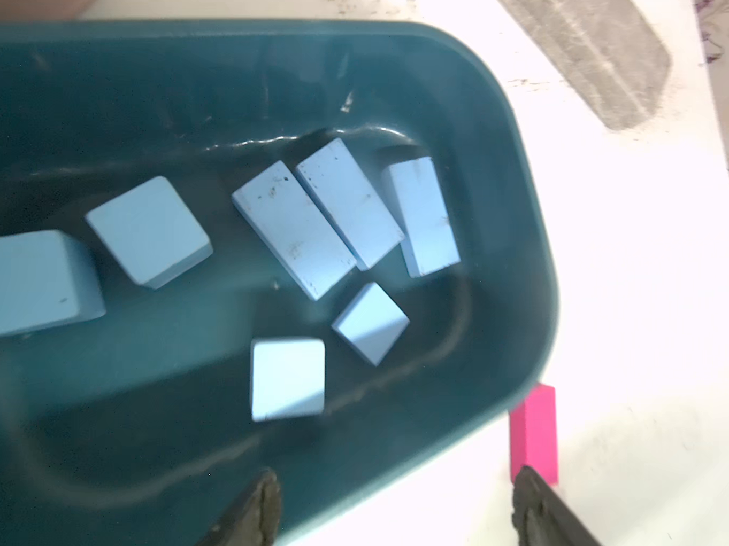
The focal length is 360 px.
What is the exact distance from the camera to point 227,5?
0.195 meters

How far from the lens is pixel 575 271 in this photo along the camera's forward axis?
10.34 inches

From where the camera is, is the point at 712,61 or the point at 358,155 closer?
the point at 358,155

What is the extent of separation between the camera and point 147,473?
163mm

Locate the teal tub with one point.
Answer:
(58, 107)

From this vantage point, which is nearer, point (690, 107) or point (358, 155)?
point (358, 155)

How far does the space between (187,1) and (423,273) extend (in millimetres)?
173

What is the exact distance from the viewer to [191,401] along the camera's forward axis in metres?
0.172

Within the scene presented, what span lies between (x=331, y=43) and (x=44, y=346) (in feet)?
0.533

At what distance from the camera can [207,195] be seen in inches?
7.20

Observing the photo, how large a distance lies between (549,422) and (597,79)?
23.6 cm

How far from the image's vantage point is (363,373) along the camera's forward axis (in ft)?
0.658

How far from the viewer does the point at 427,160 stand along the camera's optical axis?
0.686 ft

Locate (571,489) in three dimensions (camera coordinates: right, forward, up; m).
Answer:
(0.151, 0.244, -0.148)

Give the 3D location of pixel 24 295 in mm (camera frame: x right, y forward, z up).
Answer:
(-114, 134, -8)

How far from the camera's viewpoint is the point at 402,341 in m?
0.210

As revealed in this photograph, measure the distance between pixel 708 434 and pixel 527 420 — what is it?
240 mm

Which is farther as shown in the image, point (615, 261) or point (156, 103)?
point (615, 261)
